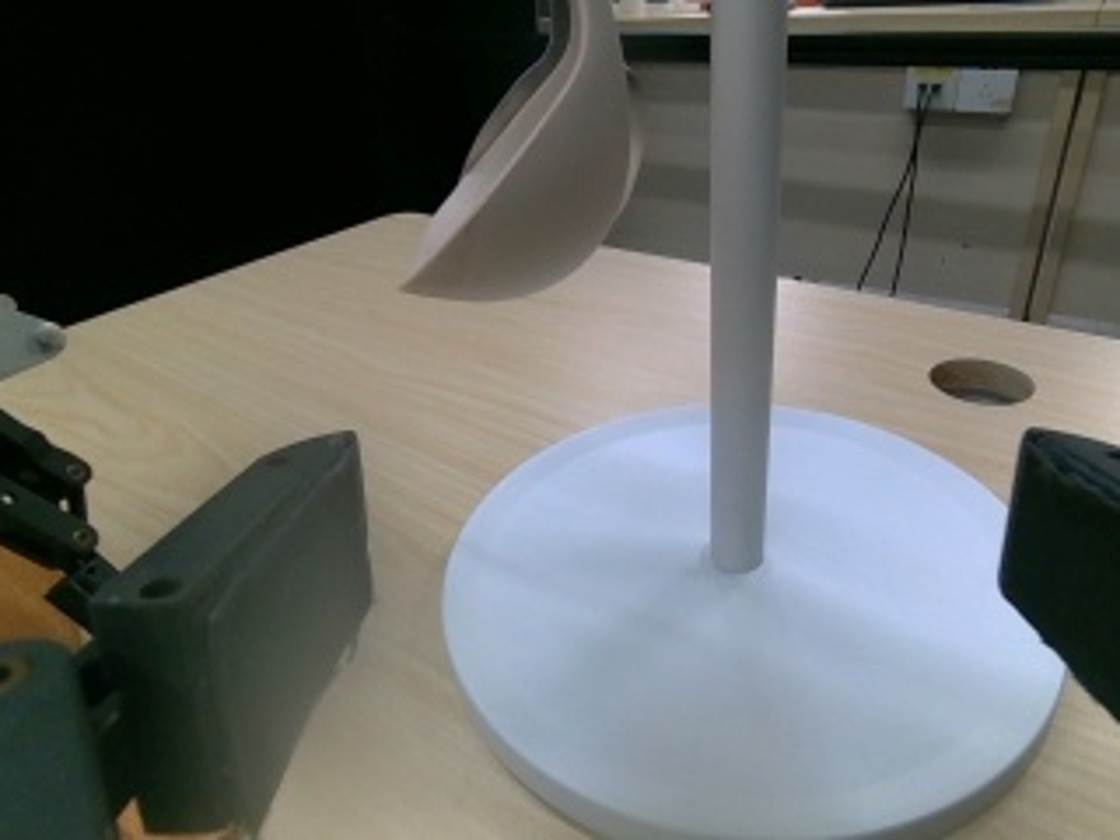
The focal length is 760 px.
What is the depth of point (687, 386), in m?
0.402
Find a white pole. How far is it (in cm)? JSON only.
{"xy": [747, 40], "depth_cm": 18.0}
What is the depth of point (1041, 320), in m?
1.378
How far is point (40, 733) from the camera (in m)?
0.052
